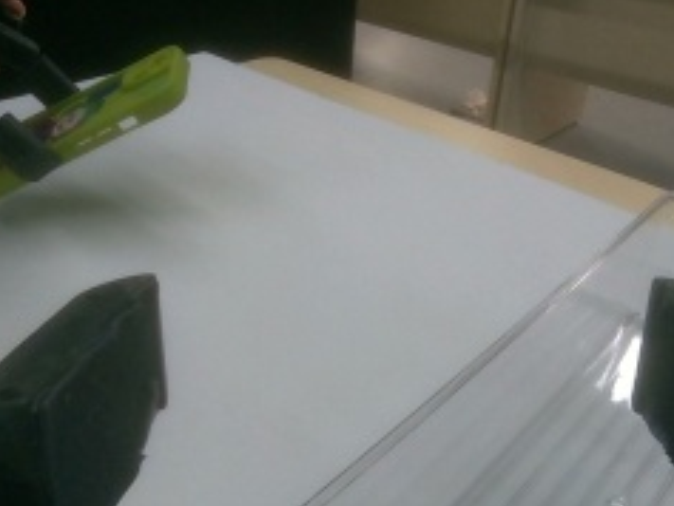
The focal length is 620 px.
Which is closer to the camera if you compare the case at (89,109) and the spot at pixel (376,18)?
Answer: Weighing the case at (89,109) against the spot at pixel (376,18) for camera distance, the nearer is the case at (89,109).
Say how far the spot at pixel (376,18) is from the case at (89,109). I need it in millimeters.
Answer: The spot at pixel (376,18) and the case at (89,109) sit about 1806 mm from each other.
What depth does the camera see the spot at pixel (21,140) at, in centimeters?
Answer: The spot at pixel (21,140) lies at roughly 34.4 cm from the camera.
